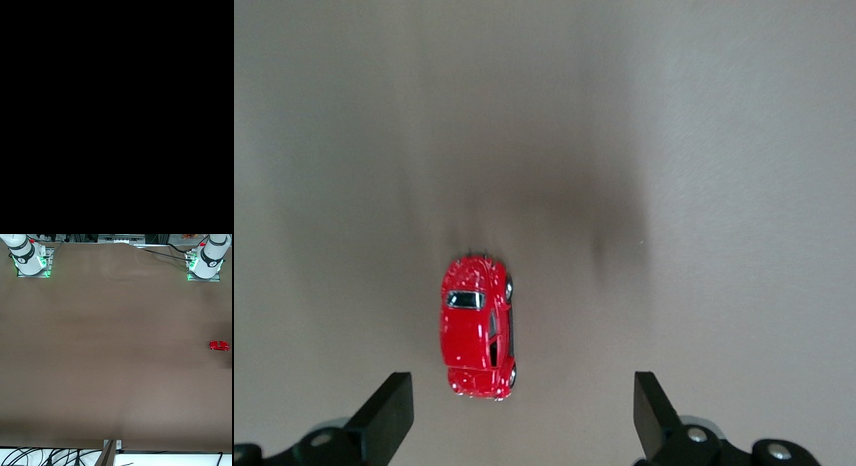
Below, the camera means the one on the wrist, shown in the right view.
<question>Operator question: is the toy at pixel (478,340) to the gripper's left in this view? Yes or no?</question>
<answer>yes</answer>
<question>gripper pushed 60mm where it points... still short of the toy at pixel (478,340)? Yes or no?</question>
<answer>no</answer>
